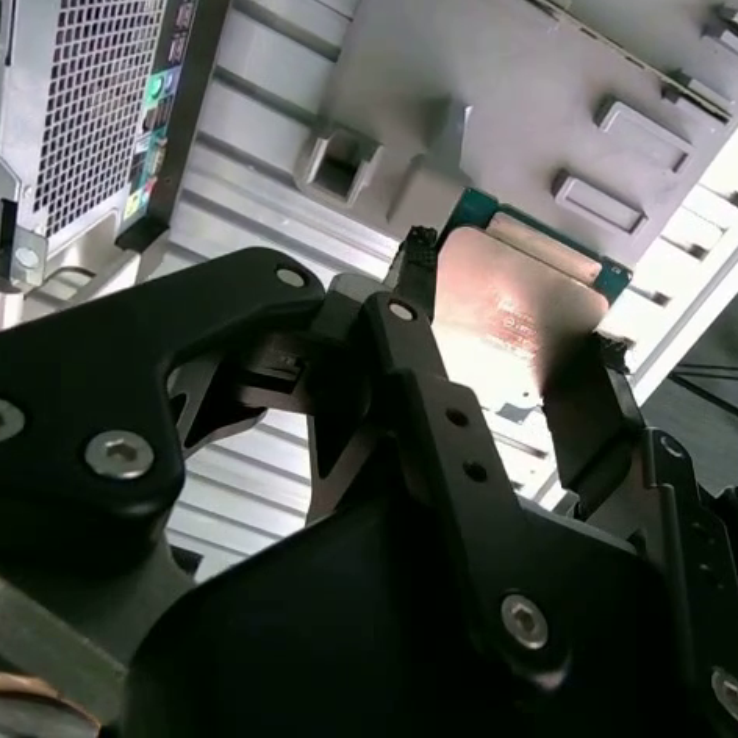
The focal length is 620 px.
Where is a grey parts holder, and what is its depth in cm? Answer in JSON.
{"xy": [583, 105], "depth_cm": 34.9}
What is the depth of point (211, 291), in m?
0.092
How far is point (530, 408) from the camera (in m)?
0.171
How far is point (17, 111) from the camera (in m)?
0.206
